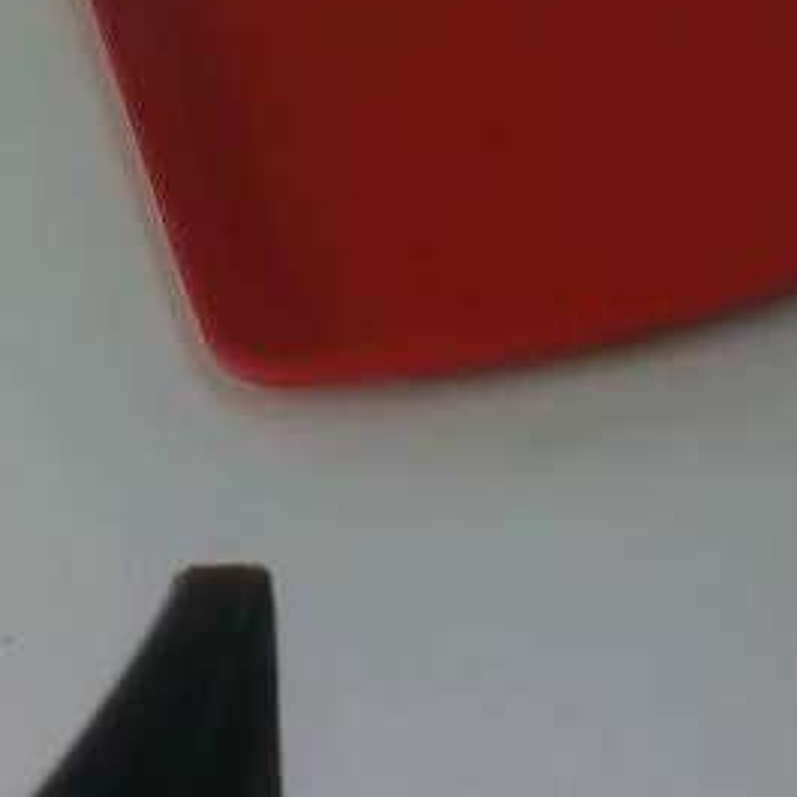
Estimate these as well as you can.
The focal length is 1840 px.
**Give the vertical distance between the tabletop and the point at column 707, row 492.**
0.0 centimeters.

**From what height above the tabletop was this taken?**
39.9 centimeters.

